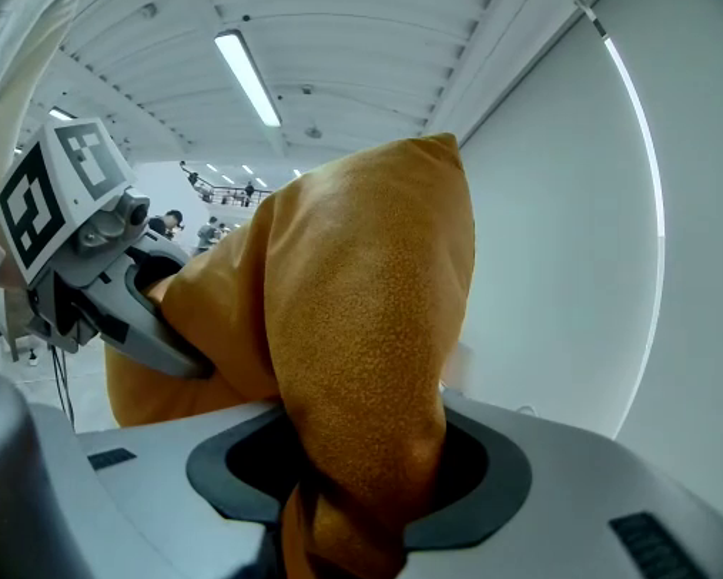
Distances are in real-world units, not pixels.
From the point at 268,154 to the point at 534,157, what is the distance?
3.101 metres

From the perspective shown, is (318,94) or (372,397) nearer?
(372,397)

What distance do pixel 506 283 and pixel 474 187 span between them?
33.45 inches

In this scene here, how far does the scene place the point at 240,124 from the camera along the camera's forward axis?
2.069m

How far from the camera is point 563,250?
26.65 inches

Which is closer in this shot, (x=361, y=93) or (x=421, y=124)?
(x=361, y=93)

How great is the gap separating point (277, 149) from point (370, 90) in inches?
60.79

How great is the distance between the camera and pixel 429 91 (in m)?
1.438

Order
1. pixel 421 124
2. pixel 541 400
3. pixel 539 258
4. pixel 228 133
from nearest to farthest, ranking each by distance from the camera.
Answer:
pixel 541 400
pixel 539 258
pixel 421 124
pixel 228 133

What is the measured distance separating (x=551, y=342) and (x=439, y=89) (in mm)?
2068

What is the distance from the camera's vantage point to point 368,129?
6.905ft

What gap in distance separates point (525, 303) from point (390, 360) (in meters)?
1.103

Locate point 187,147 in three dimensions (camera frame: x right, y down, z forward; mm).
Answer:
(-2745, -2198, 2460)

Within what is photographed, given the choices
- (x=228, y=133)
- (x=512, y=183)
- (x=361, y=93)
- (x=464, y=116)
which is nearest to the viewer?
(x=512, y=183)

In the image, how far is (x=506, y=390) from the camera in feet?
2.845

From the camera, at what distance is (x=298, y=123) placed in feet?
6.751

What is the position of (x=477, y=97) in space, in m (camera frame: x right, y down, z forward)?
(0.844, -1.398, 1.135)

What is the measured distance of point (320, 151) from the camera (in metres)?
2.590

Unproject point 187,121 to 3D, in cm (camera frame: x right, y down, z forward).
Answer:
(-223.5, -211.1, 186.5)

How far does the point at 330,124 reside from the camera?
207.7 centimetres

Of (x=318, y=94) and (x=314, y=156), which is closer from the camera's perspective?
(x=318, y=94)

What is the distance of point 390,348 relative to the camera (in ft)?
0.206

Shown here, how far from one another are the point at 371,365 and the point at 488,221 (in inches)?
58.85
